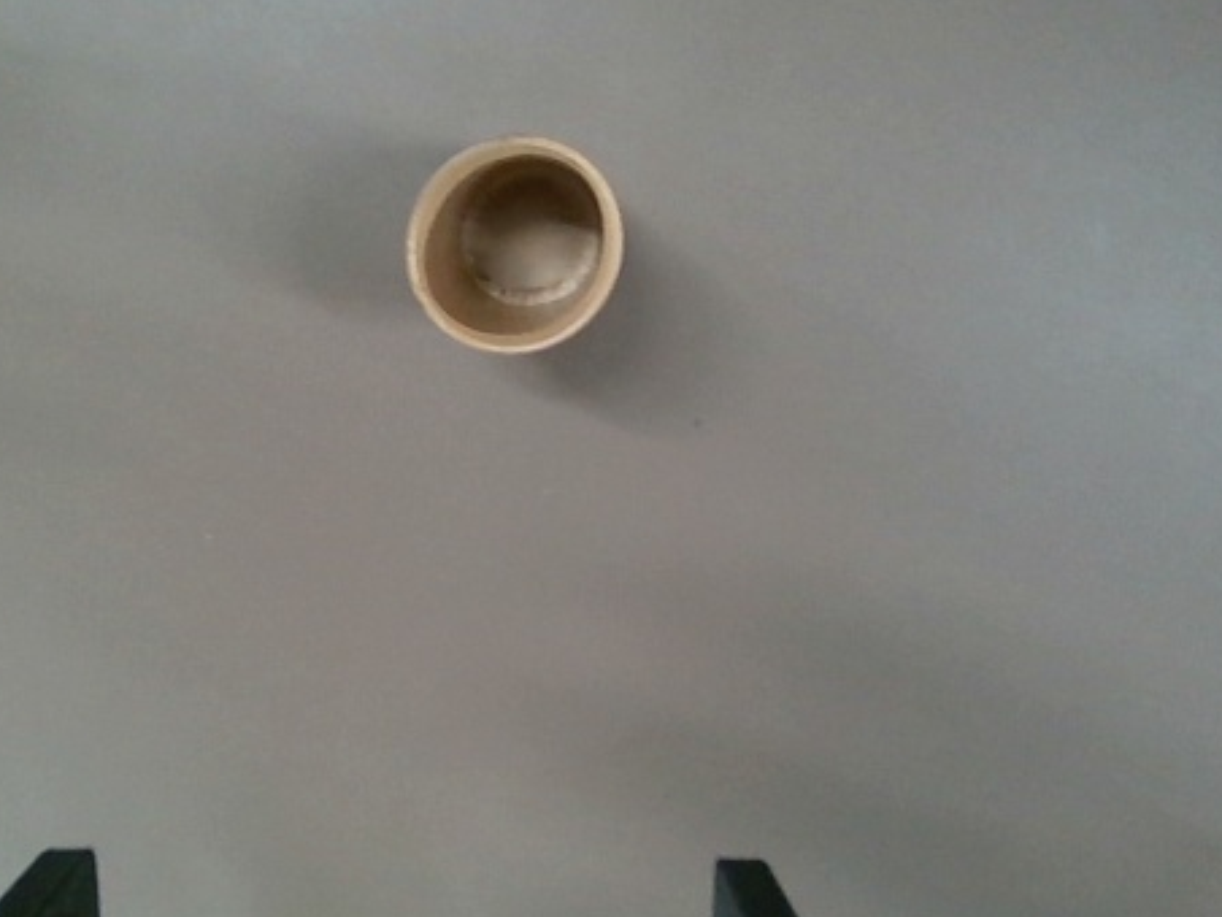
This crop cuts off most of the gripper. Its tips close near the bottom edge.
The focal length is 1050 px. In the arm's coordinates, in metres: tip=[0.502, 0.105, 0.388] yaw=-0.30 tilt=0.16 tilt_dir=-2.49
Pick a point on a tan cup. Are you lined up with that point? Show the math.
Tan cup: at (517, 223)
Where the gripper would land: (525, 432)
Offset right in the picture ≈ -0.003 m
Offset up in the picture ≈ 0.106 m
Picture right, in the arm's axes = (cos(yaw), sin(yaw)) = (cos(-0.30), sin(-0.30)) = (0.955, -0.296)
Picture up, in the arm's axes = (-sin(yaw), cos(yaw)) = (0.296, 0.955)
Move = offset right × picture right + offset up × picture up = -0.003 × (0.955, -0.296) + 0.106 × (0.296, 0.955) = (0.029, 0.102) m
New position = tip + move = (0.502, 0.105) + (0.029, 0.102) = (0.531, 0.207) m
Distance to move = √(0.029² + 0.102²) = 0.106 m
Lined up (within 0.02 m)? 0.106 ≥ 0.02, so no
